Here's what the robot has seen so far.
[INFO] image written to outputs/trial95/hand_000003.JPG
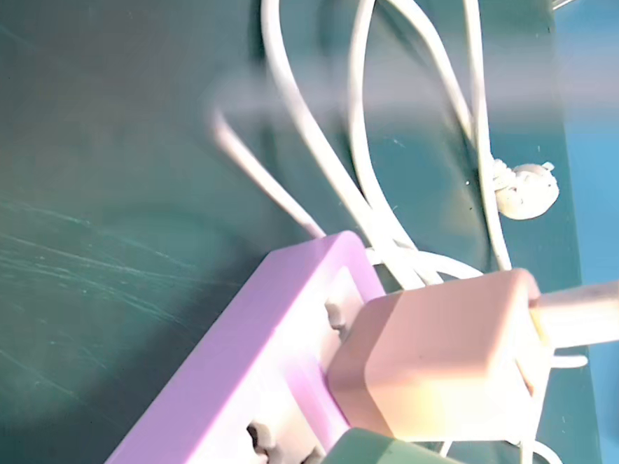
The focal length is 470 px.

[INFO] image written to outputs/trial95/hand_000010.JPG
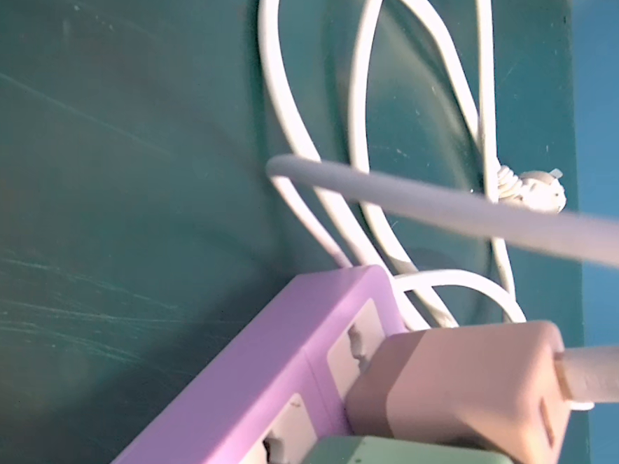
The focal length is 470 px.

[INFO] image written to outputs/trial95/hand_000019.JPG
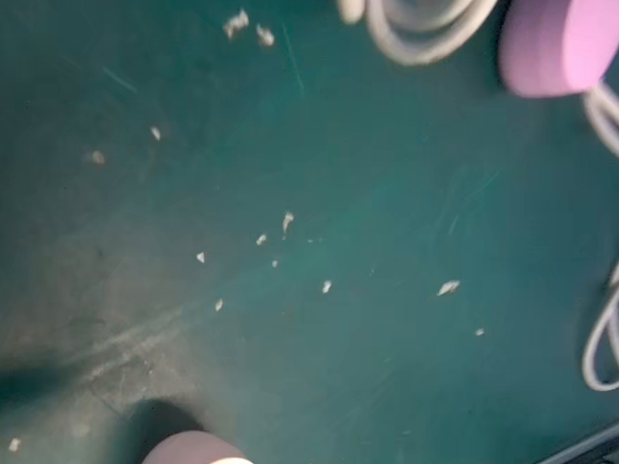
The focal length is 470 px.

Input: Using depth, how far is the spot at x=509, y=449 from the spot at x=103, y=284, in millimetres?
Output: 296 mm.
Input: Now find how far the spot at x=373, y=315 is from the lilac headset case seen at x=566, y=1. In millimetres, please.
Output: 116 mm.
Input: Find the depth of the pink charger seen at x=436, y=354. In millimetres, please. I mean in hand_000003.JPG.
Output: 131 mm.
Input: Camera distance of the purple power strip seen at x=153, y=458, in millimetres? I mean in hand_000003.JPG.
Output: 104 mm.
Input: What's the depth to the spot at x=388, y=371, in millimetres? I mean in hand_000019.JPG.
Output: 217 mm.
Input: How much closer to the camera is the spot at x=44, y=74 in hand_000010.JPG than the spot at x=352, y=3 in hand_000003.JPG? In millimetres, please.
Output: 155 mm.
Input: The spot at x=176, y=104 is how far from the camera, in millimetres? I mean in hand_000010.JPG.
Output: 146 mm.
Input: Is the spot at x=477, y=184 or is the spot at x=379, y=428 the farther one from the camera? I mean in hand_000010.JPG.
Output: The spot at x=477, y=184.
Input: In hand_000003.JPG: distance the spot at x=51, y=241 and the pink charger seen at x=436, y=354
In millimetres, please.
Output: 102 mm.
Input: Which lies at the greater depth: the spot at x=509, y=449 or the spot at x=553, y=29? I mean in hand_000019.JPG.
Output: The spot at x=509, y=449.
